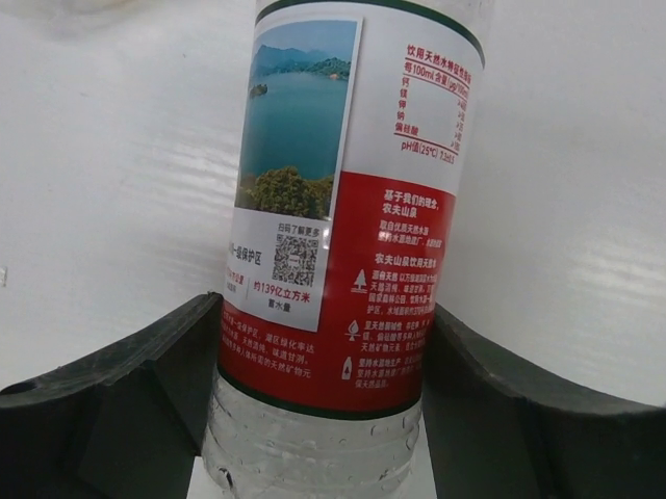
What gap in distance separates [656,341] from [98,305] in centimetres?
21.2

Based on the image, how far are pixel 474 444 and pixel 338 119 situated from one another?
0.071 meters

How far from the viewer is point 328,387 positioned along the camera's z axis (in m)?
0.105

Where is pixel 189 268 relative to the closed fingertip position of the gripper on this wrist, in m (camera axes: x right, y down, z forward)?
(-0.047, -0.011, 0.016)

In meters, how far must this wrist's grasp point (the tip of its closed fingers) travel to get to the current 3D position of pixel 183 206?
0.060

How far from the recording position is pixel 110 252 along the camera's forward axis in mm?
163

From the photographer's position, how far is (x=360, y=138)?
0.100 meters

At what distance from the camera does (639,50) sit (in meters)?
0.159

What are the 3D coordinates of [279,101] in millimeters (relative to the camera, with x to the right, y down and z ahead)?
(-13, -35, 106)

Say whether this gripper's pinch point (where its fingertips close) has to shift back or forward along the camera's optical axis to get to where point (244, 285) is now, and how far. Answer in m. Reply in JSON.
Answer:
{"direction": "back", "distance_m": 0.036}

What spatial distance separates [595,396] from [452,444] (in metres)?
0.031

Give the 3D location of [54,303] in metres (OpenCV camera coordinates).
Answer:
(-0.103, 0.020, 0.165)

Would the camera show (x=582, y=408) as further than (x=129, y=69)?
No

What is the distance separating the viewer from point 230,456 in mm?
112

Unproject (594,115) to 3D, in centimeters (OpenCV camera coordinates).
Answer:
(9.4, -4.8, 16.2)

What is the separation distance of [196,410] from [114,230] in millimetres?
83

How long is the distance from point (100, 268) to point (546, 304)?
0.546 feet

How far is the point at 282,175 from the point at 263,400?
0.054 meters

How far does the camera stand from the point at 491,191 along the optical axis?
16.4cm

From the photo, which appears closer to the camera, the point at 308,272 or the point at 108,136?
the point at 308,272

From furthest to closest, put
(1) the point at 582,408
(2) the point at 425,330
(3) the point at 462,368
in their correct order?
(2) the point at 425,330
(3) the point at 462,368
(1) the point at 582,408

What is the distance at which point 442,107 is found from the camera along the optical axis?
0.106 meters

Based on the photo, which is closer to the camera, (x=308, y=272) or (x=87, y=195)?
(x=308, y=272)

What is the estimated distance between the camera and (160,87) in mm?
157

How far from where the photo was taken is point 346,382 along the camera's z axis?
0.344 ft

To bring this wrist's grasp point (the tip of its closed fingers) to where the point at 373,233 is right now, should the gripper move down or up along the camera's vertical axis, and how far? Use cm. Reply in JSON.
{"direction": "up", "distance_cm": 2.2}

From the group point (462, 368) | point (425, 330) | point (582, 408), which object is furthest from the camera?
point (425, 330)
